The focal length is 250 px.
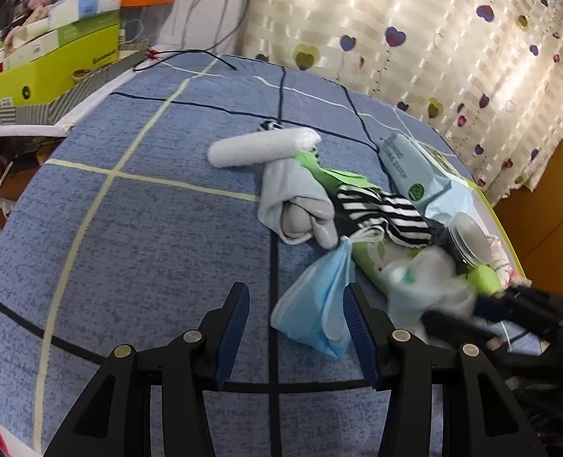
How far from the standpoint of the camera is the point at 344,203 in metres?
0.20

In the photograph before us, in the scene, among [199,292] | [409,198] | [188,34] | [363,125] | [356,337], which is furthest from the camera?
[188,34]

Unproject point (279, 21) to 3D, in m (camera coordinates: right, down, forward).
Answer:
(-0.014, -0.510, 0.443)

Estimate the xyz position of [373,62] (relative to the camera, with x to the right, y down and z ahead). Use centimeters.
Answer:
(26.5, -49.0, 56.2)

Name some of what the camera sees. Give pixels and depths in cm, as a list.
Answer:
- white rolled sock (259, 146): 20.1 cm
- pale blue tube (407, 170): 29.3 cm
- striped sock (379, 210): 18.6 cm

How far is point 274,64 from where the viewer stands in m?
0.51

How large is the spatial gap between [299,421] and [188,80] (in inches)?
18.24

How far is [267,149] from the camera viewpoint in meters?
0.20

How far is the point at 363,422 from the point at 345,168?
0.916 feet

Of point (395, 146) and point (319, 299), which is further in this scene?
point (395, 146)

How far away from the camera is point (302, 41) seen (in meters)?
0.48

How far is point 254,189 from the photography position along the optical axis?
231 mm

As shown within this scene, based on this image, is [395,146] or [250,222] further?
[395,146]

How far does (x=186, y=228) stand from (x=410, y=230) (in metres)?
0.18

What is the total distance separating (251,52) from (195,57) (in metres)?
0.14

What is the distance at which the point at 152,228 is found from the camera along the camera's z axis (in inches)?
6.92

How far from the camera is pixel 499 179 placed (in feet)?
2.47

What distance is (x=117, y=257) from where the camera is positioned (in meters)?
0.15
